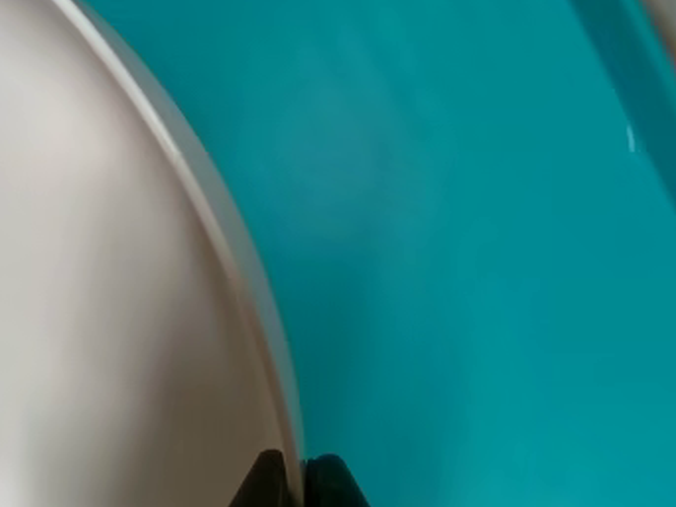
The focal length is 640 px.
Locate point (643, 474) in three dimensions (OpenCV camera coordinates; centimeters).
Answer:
(10.7, 7.8, 23.0)

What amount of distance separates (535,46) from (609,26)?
1.02 inches

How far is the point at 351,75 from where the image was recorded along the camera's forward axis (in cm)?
22.1

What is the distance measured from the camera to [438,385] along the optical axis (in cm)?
22.6

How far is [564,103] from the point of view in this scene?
0.22 meters

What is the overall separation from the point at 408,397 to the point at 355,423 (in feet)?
0.07

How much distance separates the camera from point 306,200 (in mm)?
222

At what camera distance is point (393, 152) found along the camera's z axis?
0.730ft

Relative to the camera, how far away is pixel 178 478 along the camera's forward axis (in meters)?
0.11

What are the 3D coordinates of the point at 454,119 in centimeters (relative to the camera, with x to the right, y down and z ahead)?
(4.0, -4.6, 22.3)

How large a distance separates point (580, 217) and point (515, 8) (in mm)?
75

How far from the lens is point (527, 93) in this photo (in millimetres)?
224

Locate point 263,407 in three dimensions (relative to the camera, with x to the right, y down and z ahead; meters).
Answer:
(-0.013, 0.026, 0.107)

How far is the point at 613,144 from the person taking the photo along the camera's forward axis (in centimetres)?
22.5

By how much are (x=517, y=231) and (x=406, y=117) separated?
0.06 meters

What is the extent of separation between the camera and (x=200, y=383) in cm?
10.7

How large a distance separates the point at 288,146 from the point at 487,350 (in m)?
0.10

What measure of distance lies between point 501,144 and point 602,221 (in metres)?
0.04
